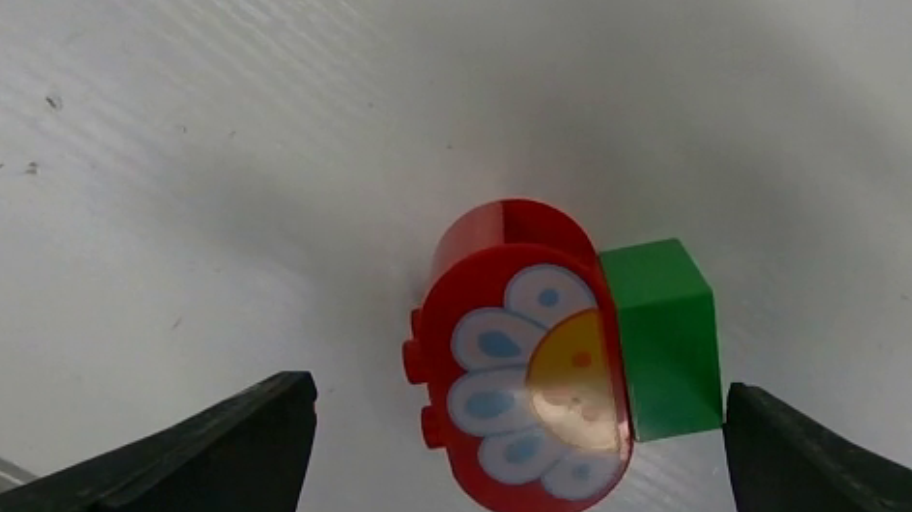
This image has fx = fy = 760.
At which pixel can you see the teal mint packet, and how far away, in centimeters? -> This image doesn't seem to have a teal mint packet in it.
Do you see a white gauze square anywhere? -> no
